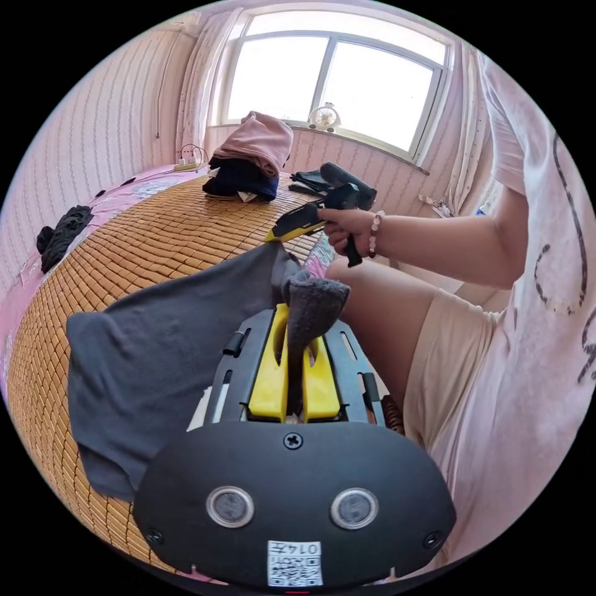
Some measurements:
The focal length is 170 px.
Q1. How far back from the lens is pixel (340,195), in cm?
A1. 22.8 cm, roughly.

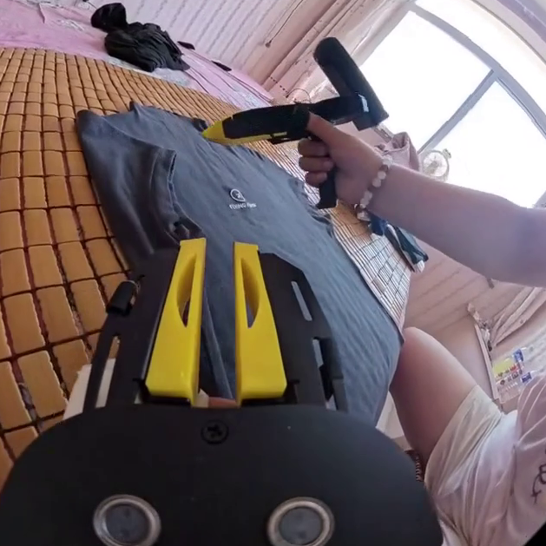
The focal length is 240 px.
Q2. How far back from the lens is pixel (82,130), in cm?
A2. 17.6 cm, roughly.

